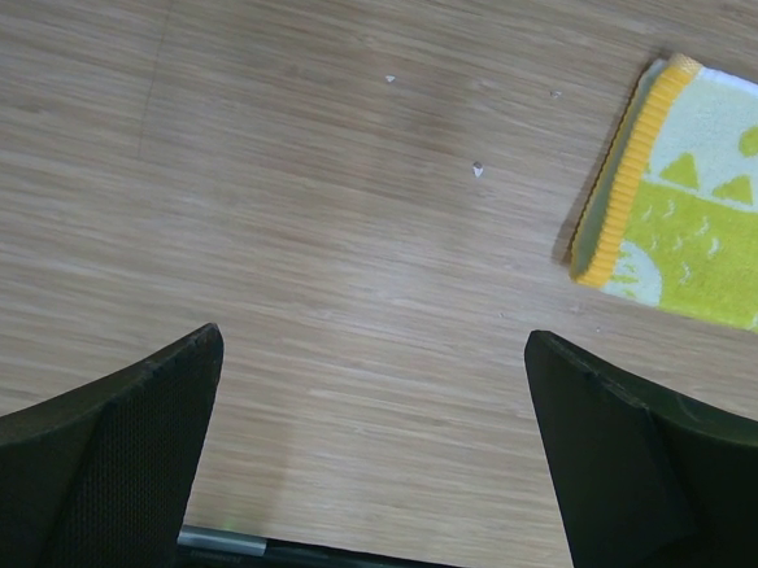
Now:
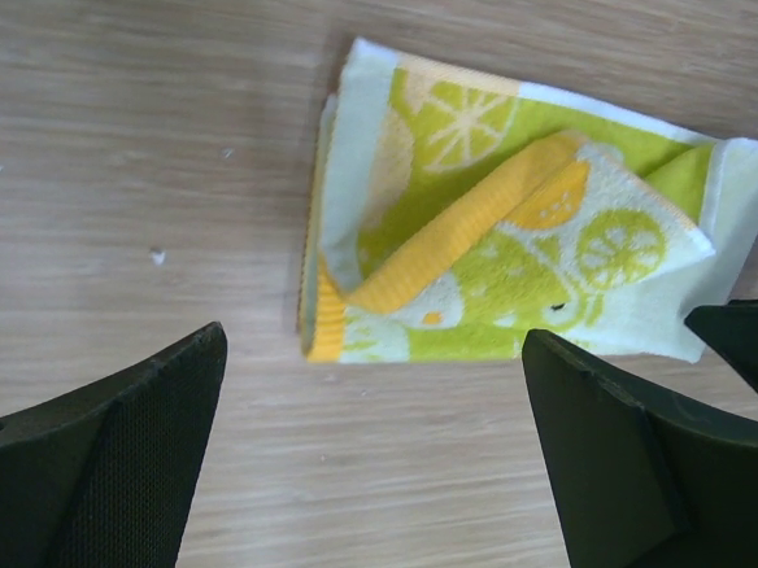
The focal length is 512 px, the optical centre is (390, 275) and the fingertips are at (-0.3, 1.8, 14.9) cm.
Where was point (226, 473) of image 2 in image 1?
[464, 371]
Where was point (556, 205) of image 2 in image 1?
out of view
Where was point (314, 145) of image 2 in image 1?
[626, 101]
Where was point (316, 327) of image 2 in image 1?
[595, 253]
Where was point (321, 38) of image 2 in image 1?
[656, 10]
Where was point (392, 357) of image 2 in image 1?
[645, 299]
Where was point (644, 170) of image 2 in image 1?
out of view
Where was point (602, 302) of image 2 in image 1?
out of view
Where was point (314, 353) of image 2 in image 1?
[587, 275]
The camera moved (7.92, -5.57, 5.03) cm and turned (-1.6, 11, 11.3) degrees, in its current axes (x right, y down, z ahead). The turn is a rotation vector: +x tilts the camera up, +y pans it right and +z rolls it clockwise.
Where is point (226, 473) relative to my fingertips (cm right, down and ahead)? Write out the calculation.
Match in image 1: (464, 371)
Lens distortion: small
Without the rotation = (464, 371) rotated by (1.6, -11, -11.3) degrees = (381, 349)
Parallax in x = 381 - 226 = 155 px
Pixels from centre = 381 - 390 = -9 px
Depth = (focal length · move right - pixels from centre · move ahead) / parallax = (512 · 7.92 - (-9) · 5.03) / 155 = (4055.04 - (-45.27)) / 155 = 4100.31 / 155 = 26.5 cm
Right of the camera ≈ -8.6 cm
Down from the camera ≈ 10.4 cm
Offset = (right, down, depth) - fingertips = (-8.6, 10.4, 26.5) - (-0.3, 1.8, 14.9) = (-8.3, 8.6, 11.6) cm
If I closed now, would that point be between the fingertips? no
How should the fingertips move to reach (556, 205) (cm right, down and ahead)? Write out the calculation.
Match in image 1: out of view, so can't triangulate
Estimated depth ≈ 21.4 cm
Right of the camera = (x - centre x) · depth / focal length = (556 - 390) · 21.4 / 512 = 6.9 cm
Down from the camera = (y - centre y) · depth / focal length = (205 - 275) · 21.4 / 512 = -2.9 cm
Offset = (right, down, depth) - fingertips = (6.9, -2.9, 21.4) - (-0.3, 1.8, 14.9) = (7.2, -4.7, 6.5) cm
If I closed now, would that point be between the fingertips? no
